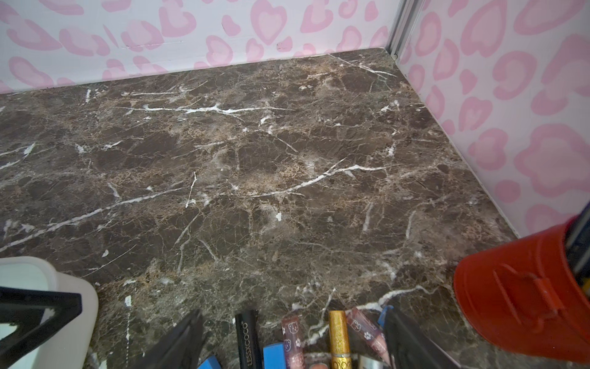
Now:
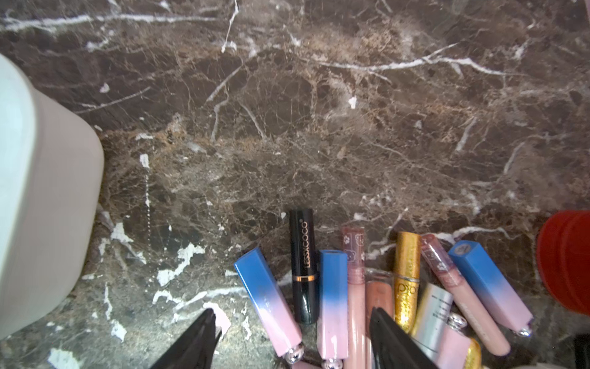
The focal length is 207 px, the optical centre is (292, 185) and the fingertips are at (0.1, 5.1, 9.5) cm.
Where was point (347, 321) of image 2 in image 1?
out of view
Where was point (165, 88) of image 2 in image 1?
[146, 242]
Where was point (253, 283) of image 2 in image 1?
out of view
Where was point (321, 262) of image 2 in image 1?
[263, 358]
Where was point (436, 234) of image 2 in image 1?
[363, 306]
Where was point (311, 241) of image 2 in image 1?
[253, 339]
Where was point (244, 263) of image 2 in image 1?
out of view
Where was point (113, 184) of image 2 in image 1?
[102, 327]
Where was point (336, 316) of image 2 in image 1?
out of view
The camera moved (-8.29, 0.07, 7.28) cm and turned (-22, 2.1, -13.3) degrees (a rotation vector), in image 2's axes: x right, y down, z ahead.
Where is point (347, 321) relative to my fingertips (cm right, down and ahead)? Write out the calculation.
Match in image 1: out of view, so can't triangulate
Depth by eye ≈ 15.7 cm
Right of the camera ≈ 4.1 cm
Down from the camera ≈ 9.6 cm
Offset = (right, down, depth) - fingertips = (4.1, 9.6, 15.7) - (0.1, 5.1, 9.5) = (4.0, 4.5, 6.2) cm
Between the fingers? no
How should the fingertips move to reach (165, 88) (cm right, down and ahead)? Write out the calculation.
Match in image 1: (146, 242)
Lens distortion: small, but non-square pixels can throw off triangulation
Depth by eye ≈ 18.1 cm
Right of the camera ≈ -11.2 cm
Down from the camera ≈ -7.9 cm
Offset = (right, down, depth) - fingertips = (-11.2, -7.9, 18.1) - (0.1, 5.1, 9.5) = (-11.3, -13.0, 8.6) cm
Between the fingers? no
